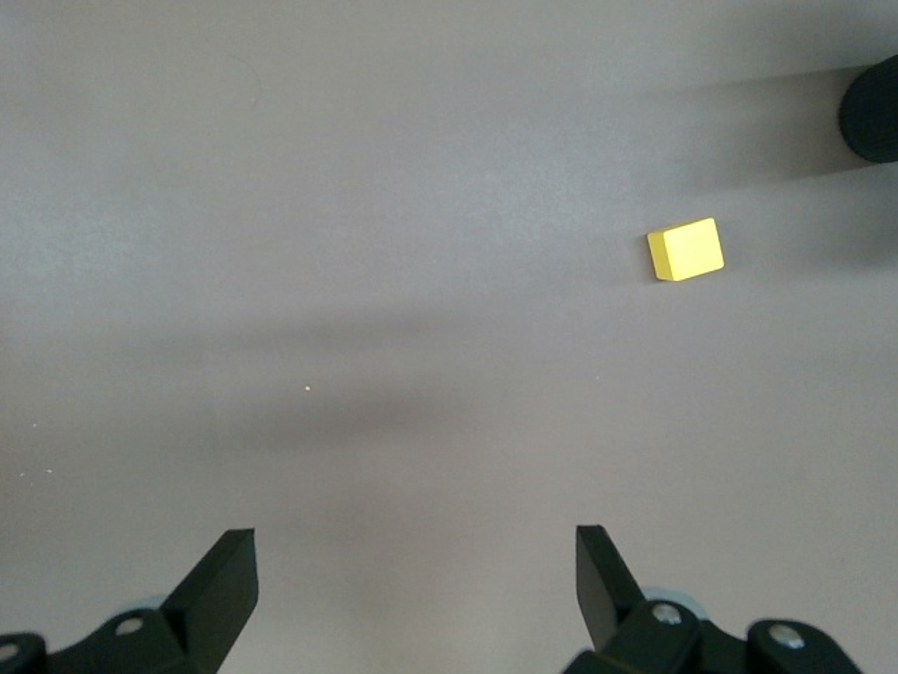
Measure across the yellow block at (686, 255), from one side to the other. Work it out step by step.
Actual size ≈ 5.1 cm
Edge pixels: (679, 224), (692, 276)
Size in pixels = √((692 - 679)² + (276 - 224)²) = 54 px
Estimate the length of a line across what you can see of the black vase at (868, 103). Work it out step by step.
Actual size ≈ 8.0 cm
Edge pixels: (868, 70), (868, 159)
Size in pixels = 159 - 70 = 89 px
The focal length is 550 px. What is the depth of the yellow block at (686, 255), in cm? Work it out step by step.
Distance from the camera = focal length · actual size / size in pixels = 550 · 5.1 / 54 = 51.9 cm
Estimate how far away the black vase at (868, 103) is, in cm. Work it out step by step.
Distance from the camera = focal length · actual size / size in pixels = 550 · 8.0 / 89 = 49.4 cm
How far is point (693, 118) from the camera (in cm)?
54.0
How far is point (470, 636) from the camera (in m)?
0.629
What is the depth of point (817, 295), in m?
0.563
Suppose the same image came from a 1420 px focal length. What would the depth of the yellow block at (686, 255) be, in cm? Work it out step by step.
Distance from the camera = focal length · actual size / size in pixels = 1420 · 5.1 / 54 = 134.1 cm
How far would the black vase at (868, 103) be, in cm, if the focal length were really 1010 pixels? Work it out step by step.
Distance from the camera = focal length · actual size / size in pixels = 1010 · 8.0 / 89 = 90.8 cm
